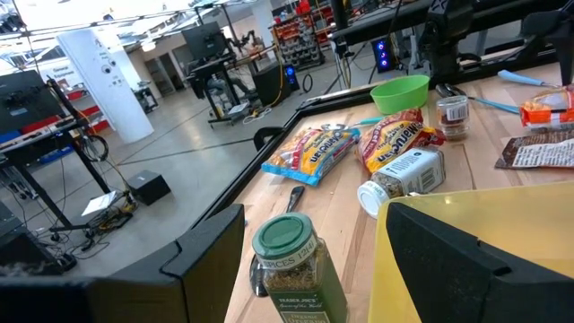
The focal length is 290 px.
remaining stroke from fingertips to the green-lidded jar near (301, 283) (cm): 6.5
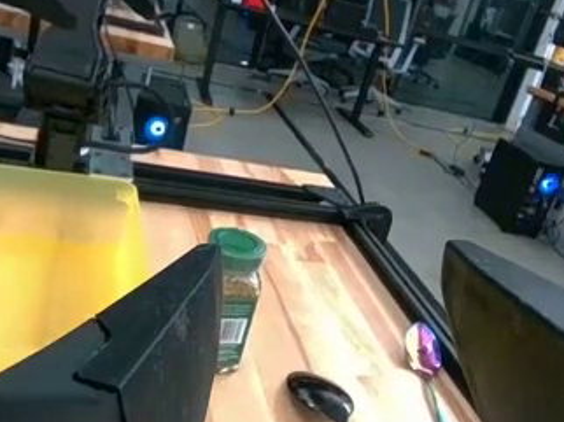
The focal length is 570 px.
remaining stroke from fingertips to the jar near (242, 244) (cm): 28.9
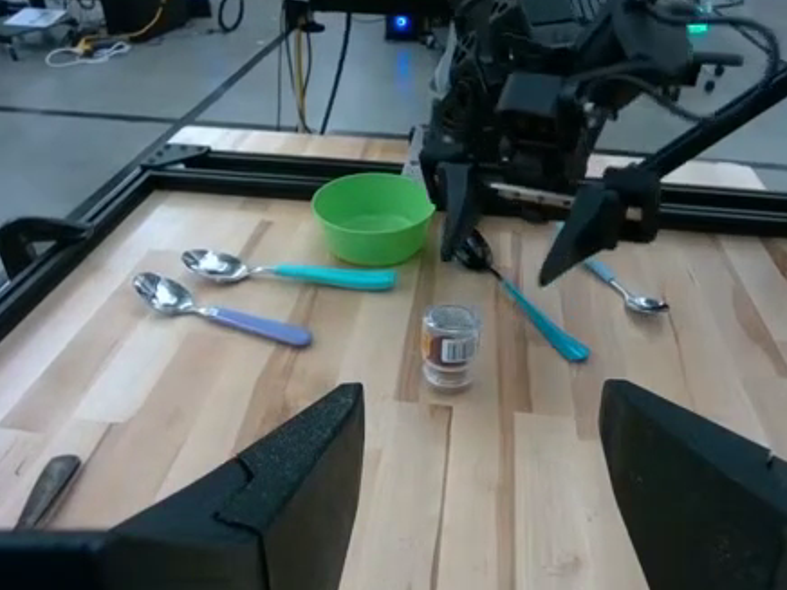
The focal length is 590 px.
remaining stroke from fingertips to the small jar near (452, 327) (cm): 27.7
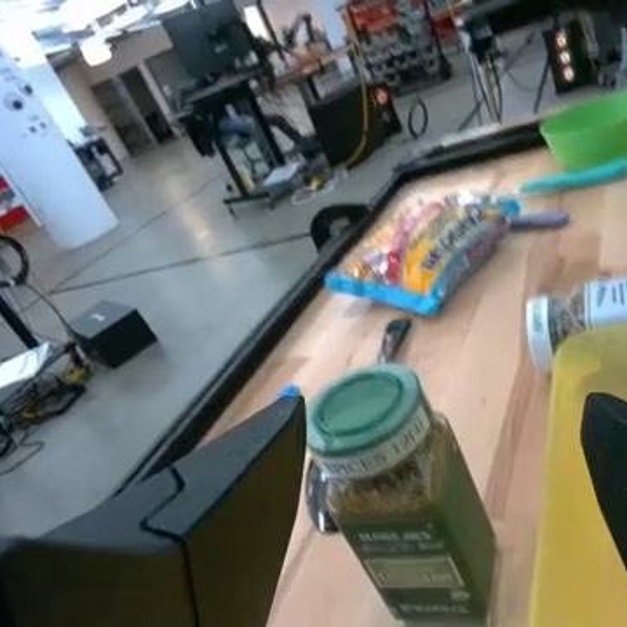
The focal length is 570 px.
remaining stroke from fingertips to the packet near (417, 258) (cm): 34.8
